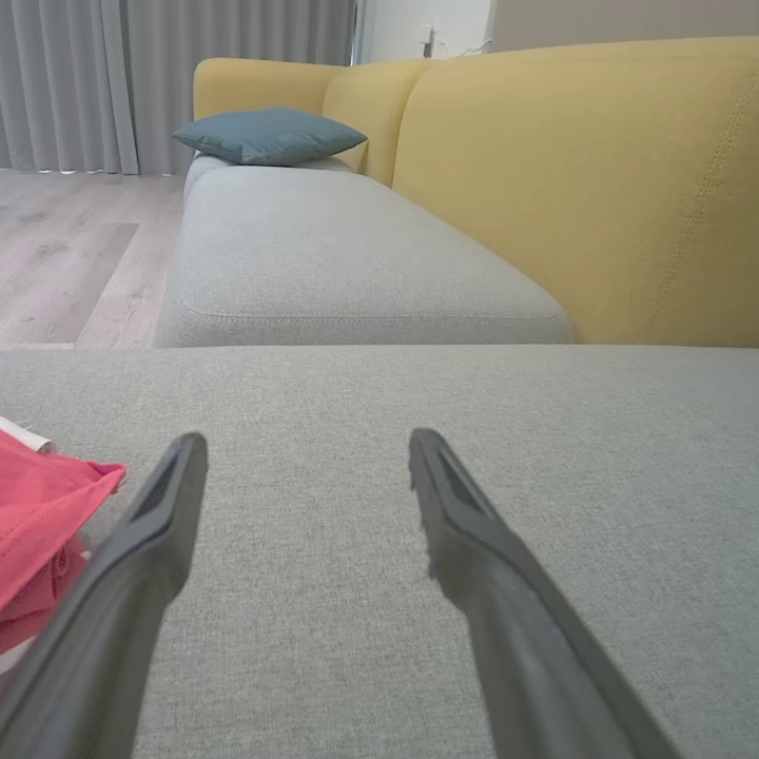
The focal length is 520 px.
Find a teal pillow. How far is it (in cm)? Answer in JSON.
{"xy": [274, 135], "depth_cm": 158.0}
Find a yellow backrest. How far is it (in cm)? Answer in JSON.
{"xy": [667, 170], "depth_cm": 59.9}
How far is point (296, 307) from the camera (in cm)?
63.3
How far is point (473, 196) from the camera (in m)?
1.063
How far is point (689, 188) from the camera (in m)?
0.580
